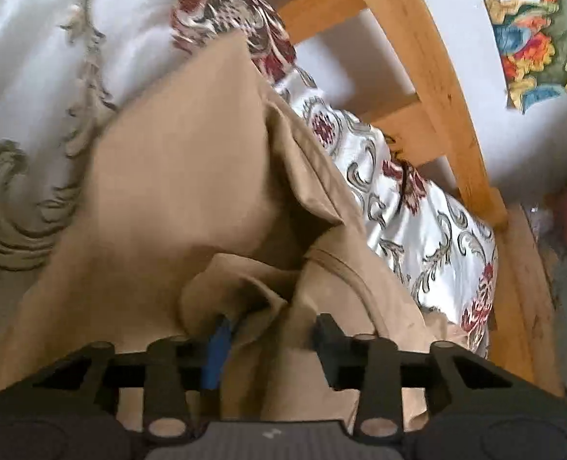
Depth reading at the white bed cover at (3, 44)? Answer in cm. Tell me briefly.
Estimated at 10.7 cm.

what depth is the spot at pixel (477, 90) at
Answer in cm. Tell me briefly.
Estimated at 46.3 cm.

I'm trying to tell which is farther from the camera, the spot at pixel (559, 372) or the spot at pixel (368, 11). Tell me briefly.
The spot at pixel (559, 372) sits farther back.

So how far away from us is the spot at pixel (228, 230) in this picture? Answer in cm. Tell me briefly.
Roughly 18.4 cm from the viewpoint.

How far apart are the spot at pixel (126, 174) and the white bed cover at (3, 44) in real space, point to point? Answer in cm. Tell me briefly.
Estimated: 8.7 cm.

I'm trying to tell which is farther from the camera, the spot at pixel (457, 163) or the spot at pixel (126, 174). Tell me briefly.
Farther: the spot at pixel (457, 163)

